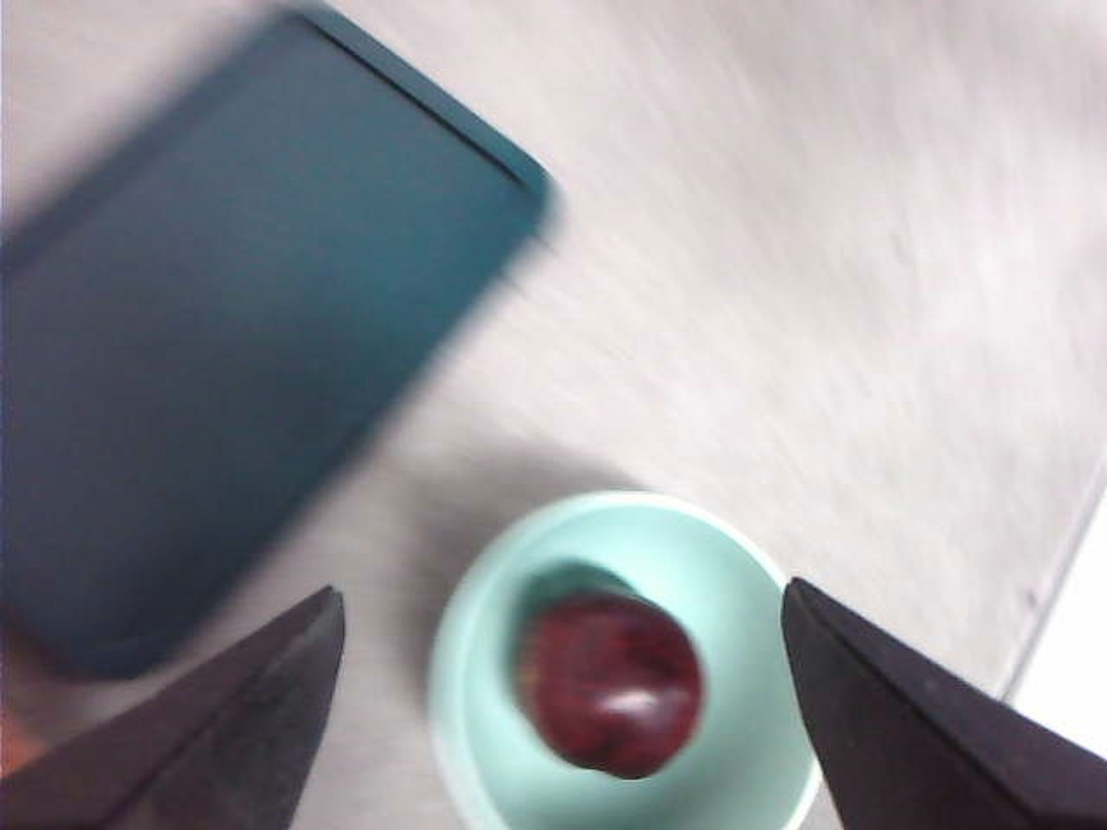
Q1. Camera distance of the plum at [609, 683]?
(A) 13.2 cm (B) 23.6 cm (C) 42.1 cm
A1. B

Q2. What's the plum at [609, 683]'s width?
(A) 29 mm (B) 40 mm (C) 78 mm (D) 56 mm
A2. D

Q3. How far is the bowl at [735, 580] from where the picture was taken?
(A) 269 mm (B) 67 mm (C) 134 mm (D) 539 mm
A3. A

